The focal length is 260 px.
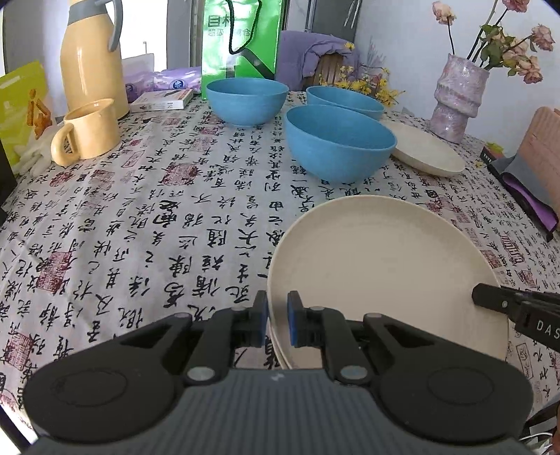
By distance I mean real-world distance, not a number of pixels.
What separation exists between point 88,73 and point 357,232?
1.800 ft

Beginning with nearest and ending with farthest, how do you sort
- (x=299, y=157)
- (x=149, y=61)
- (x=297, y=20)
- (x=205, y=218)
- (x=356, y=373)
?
(x=356, y=373)
(x=205, y=218)
(x=299, y=157)
(x=149, y=61)
(x=297, y=20)

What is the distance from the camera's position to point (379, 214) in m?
0.228

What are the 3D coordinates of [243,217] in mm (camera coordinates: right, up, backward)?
(-36, 17, -270)

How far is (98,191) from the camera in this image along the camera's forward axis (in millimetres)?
277

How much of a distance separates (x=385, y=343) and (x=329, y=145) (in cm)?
22.9

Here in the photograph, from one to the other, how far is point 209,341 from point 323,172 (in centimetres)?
25.9

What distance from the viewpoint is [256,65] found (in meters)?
0.501

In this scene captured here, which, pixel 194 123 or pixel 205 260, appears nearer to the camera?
pixel 205 260

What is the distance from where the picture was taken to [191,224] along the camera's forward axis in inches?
10.01

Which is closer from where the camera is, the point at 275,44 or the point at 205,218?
the point at 205,218

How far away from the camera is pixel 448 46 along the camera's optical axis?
89.9cm

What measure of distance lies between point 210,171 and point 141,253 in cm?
14.9

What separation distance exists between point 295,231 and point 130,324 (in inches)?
5.86

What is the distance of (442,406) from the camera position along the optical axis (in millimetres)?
40

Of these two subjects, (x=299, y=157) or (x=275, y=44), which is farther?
(x=275, y=44)

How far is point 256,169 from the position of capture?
0.338 m

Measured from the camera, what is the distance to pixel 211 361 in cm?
6.3

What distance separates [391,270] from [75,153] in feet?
1.544

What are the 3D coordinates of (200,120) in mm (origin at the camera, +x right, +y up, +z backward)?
(-150, 217, -453)

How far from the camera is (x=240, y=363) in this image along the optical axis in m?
0.164

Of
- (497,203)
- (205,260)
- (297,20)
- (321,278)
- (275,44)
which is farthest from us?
(297,20)

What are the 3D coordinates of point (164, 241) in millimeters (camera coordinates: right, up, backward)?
(-109, -8, -234)
